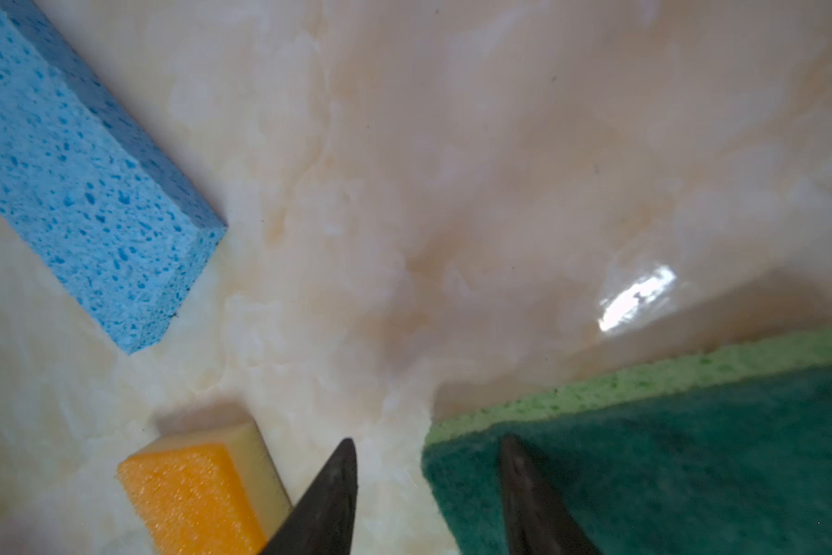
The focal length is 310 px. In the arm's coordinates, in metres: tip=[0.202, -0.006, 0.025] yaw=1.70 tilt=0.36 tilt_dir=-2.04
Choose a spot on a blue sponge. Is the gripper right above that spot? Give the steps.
Blue sponge: pixel (85, 188)
Where the gripper would land: (429, 440)
Error right in the image ≈ -0.130 m
Error up in the image ≈ 0.074 m
Image right, in the arm's axes = (cos(yaw), sin(yaw)) = (cos(1.70), sin(1.70)) = (-0.129, 0.992)
Image up, in the arm's axes = (-sin(yaw), cos(yaw)) = (-0.992, -0.129)
Move = error right · image right + error up · image up = -0.130 · (-0.129, 0.992) + 0.074 · (-0.992, -0.129) = (-0.057, -0.139) m
Target = tip + move = (0.202, -0.006) + (-0.057, -0.139) = (0.145, -0.145) m
Distance to move = √((-0.057)² + (-0.139)²) = 0.150 m
Lined up (within 0.02 m)? 0.150 ≥ 0.02, so no
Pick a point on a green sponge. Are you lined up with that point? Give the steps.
Green sponge: pixel (779, 449)
Where the gripper would land: (429, 440)
Error right in the image ≈ 0.083 m
Error up in the image ≈ 0.019 m, ignoring height (the point only appears below the landing spot because of the viewpoint)
Image right, in the arm's axes = (cos(yaw), sin(yaw)) = (cos(1.70), sin(1.70)) = (-0.129, 0.992)
Image up, in the arm's axes = (-sin(yaw), cos(yaw)) = (-0.992, -0.129)
Move = error right · image right + error up · image up = 0.083 · (-0.129, 0.992) + 0.019 · (-0.992, -0.129) = (-0.030, 0.080) m
Target = tip + move = (0.202, -0.006) + (-0.030, 0.080) = (0.172, 0.074) m
Distance to move = √((-0.030)² + 0.080²) = 0.085 m
Lined up (within 0.02 m)? 0.085 ≥ 0.02, so no
